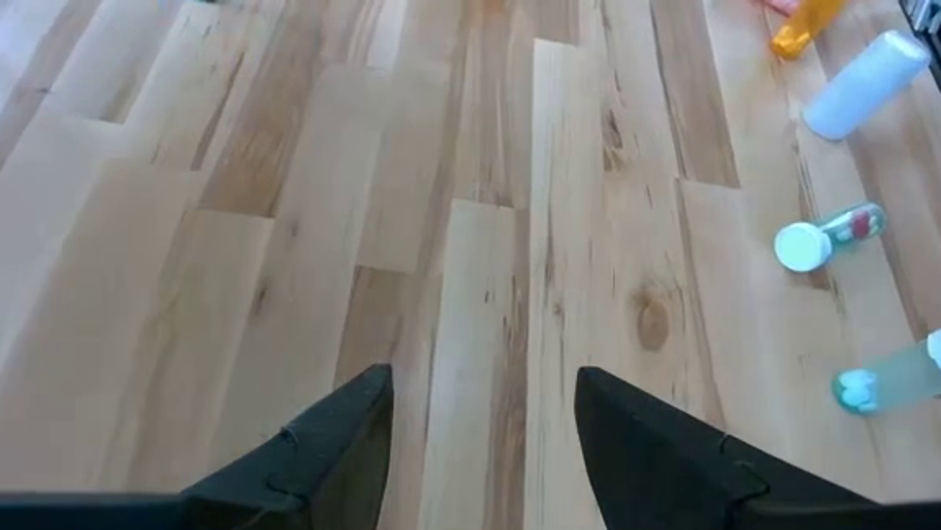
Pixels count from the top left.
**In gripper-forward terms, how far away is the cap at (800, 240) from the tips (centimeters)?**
19

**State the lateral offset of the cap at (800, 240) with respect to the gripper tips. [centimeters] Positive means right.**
+19

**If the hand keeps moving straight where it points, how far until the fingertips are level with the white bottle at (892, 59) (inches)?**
10

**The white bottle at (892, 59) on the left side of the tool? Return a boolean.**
false

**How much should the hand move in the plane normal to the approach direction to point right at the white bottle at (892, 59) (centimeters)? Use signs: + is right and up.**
(+25, +8)

